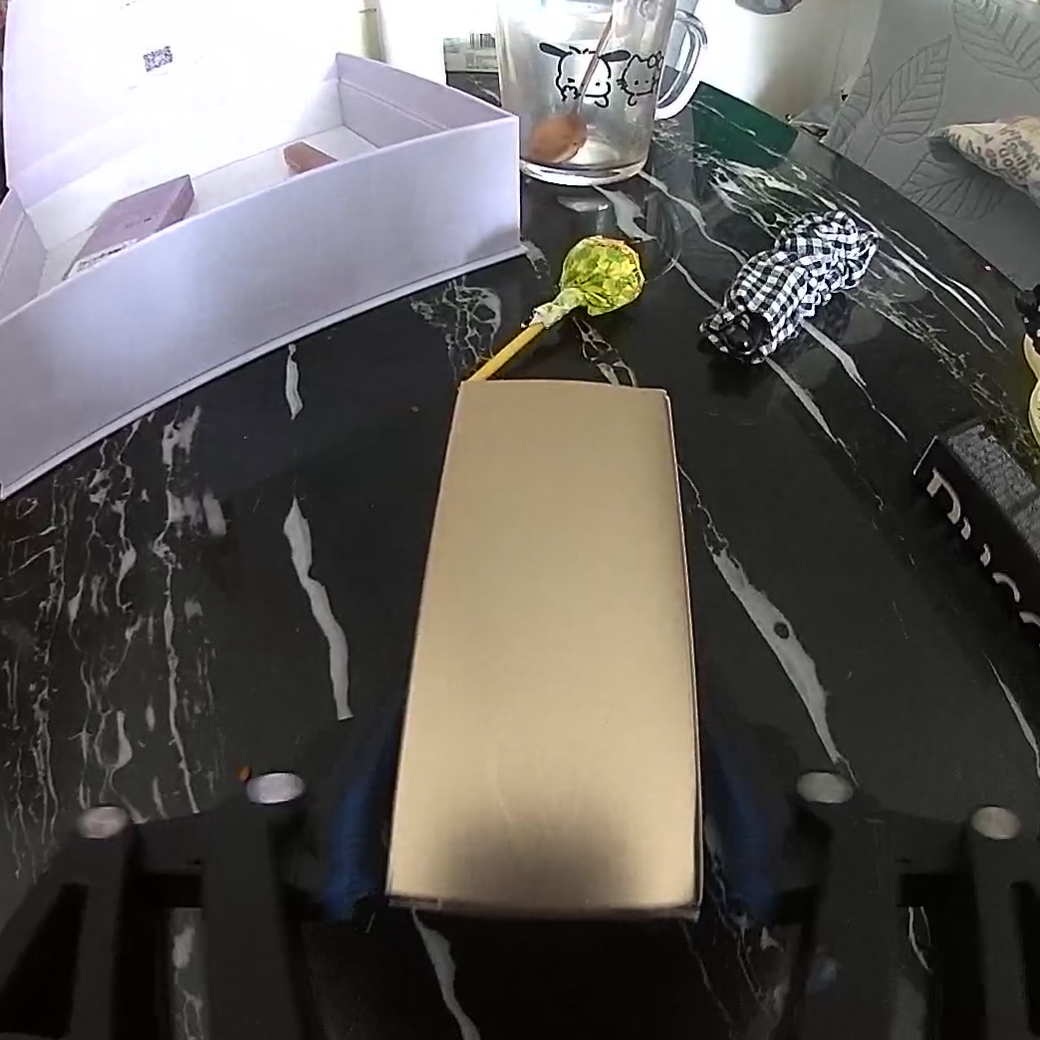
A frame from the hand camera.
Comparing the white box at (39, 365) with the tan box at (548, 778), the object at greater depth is the white box.
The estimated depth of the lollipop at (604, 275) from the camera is 0.19 m.
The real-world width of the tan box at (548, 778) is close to 0.04 m.
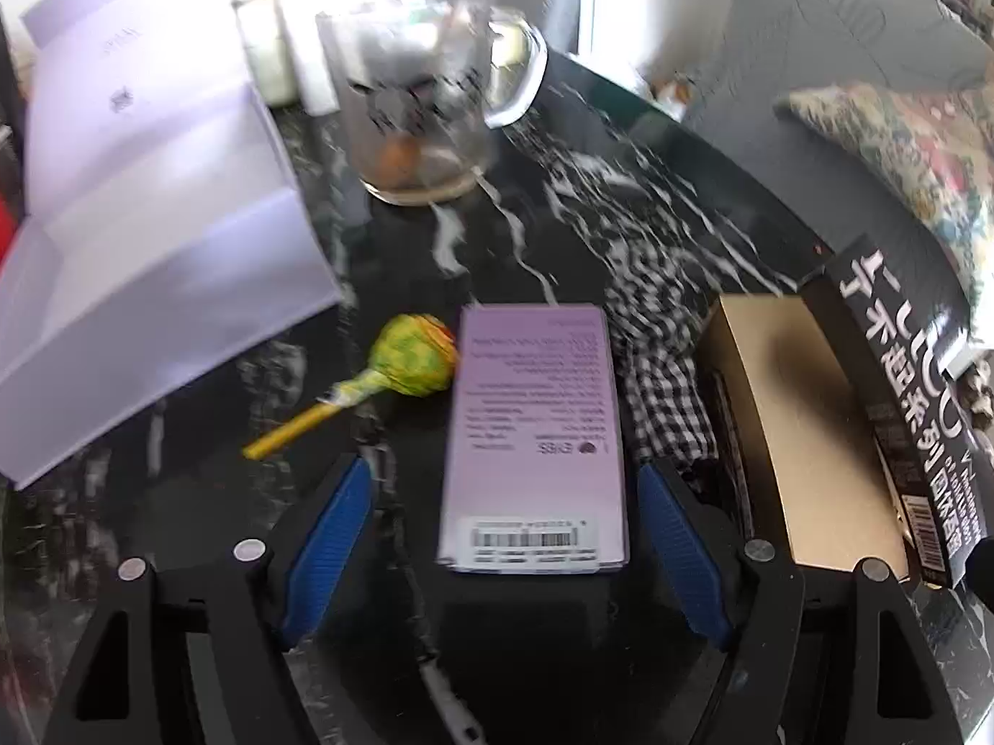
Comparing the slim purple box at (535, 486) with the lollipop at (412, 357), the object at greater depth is the lollipop.
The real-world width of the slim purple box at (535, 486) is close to 0.05 m.
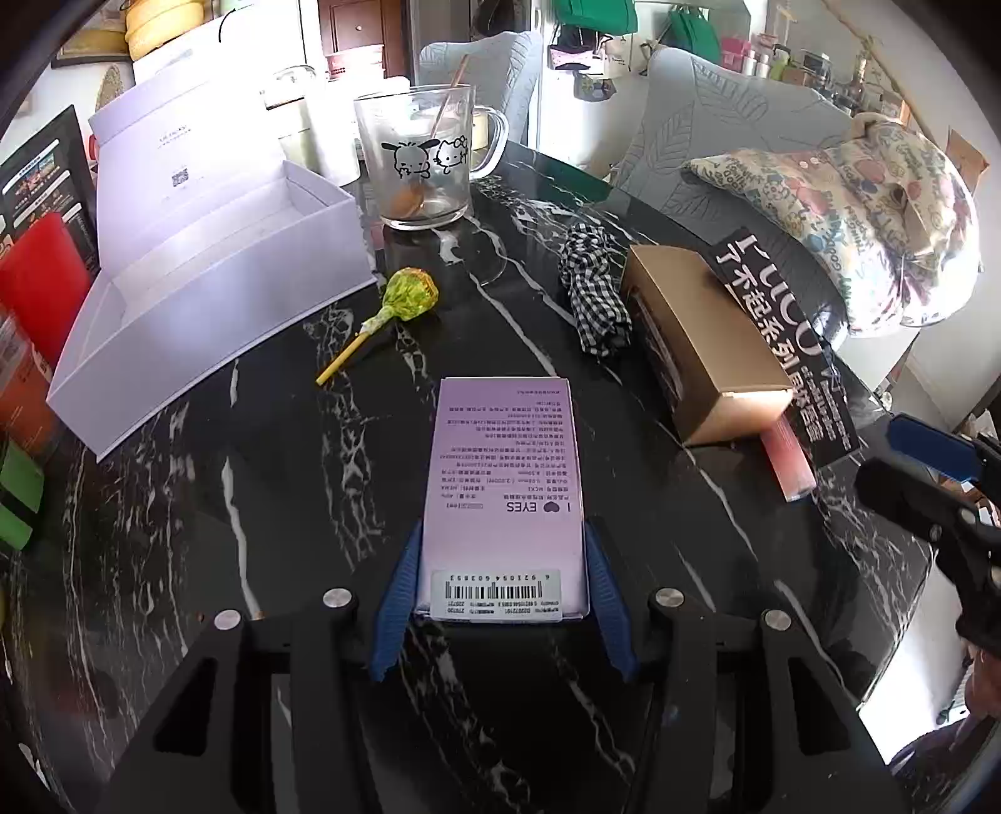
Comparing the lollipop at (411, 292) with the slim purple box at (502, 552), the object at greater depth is the lollipop.
